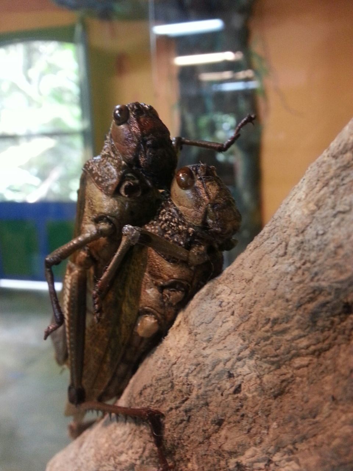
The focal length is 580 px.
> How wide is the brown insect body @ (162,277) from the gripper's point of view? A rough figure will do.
19 mm
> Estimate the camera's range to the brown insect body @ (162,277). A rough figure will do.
149 mm
